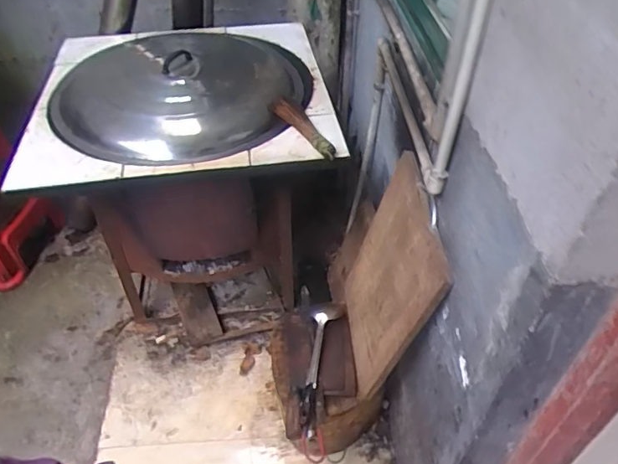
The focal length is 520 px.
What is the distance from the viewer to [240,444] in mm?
1336

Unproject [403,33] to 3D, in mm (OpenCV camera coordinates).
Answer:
(184, -386, 1015)

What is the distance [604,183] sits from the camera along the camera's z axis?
0.464 meters

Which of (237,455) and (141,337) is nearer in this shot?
(237,455)

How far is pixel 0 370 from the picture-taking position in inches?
59.42

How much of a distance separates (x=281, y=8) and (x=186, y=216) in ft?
2.658

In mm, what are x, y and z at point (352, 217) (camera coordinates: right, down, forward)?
(119, -41, 1440)

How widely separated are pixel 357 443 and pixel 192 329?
557 mm

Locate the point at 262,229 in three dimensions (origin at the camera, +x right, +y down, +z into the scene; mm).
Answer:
(-113, -7, 1254)

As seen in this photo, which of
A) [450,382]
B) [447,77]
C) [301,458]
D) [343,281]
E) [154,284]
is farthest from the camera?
[154,284]

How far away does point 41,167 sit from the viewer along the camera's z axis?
1090 millimetres

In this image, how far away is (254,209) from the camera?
119.8 cm

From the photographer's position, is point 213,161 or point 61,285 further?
point 61,285

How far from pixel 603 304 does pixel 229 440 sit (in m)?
1.041

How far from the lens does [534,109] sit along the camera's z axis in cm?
58.1

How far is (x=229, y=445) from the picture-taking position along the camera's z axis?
1338 mm

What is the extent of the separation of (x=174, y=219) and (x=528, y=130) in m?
0.828

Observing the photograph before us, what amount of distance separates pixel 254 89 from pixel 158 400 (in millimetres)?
869

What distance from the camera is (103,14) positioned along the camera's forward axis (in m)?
1.725

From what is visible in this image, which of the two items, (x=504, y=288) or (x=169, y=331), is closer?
(x=504, y=288)

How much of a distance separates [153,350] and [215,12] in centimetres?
108.2

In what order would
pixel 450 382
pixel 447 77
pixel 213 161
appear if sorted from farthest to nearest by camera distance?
pixel 213 161 → pixel 450 382 → pixel 447 77

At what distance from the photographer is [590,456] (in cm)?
106.8
